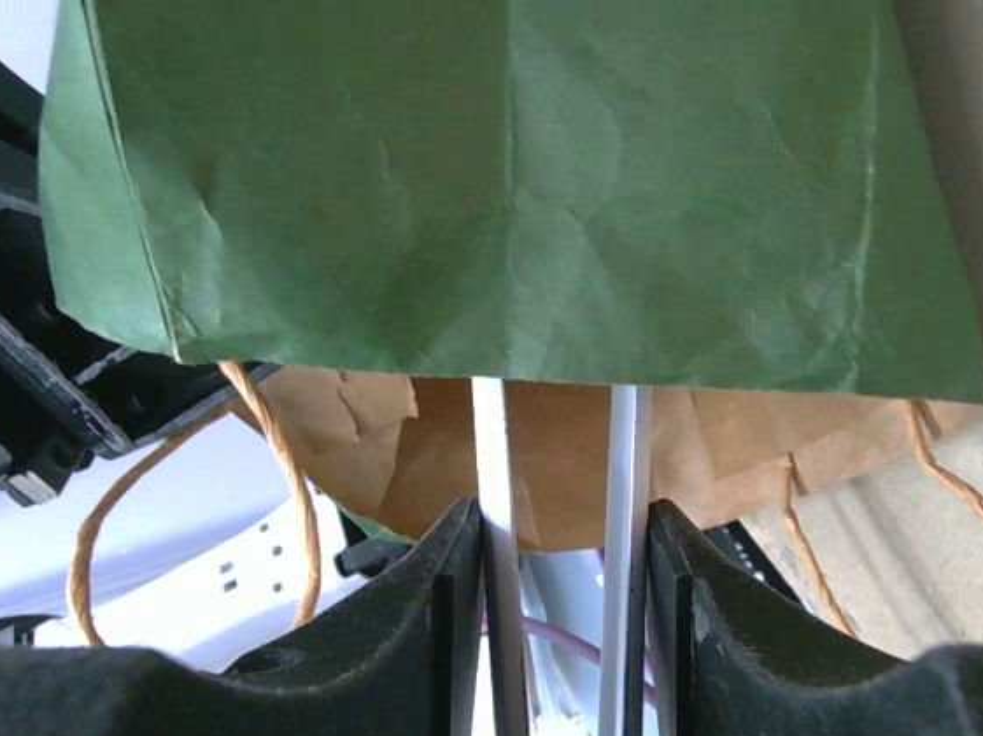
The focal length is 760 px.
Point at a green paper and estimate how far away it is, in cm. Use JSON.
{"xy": [568, 191], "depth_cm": 10.8}
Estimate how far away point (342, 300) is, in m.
0.107
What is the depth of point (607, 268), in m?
0.109
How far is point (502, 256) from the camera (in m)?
0.109
